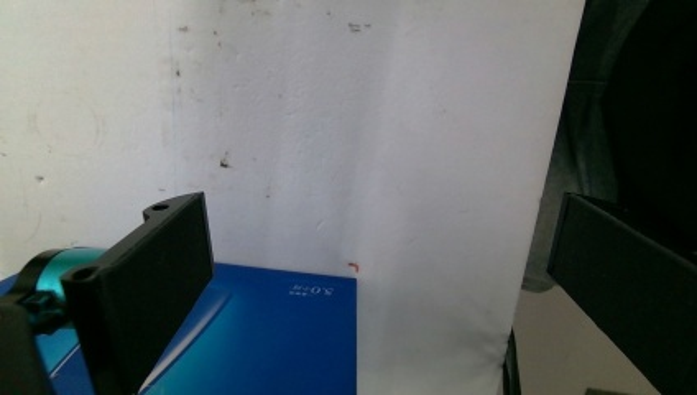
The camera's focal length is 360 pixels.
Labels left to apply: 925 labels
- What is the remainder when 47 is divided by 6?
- The remainder is 5.
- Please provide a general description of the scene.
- The view shows a large, pale surface marked with small dark scuffs, with a glossy blue printed item at the lower left. Two black gripper jaws extend in from the left and right sides. A dark area occupies the upper right, and a beige surface is visible at the lower right.
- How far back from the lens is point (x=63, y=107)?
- Approximately 27.8cm.
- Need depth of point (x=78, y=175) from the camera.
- Roughly 29.0cm.
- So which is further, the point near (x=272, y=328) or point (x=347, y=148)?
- Point (x=347, y=148) lies farther out.
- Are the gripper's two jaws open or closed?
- Open, set wide apart.
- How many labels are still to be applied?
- There are 925 labels still to be applied.
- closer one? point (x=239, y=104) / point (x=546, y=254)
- That's point (x=239, y=104).
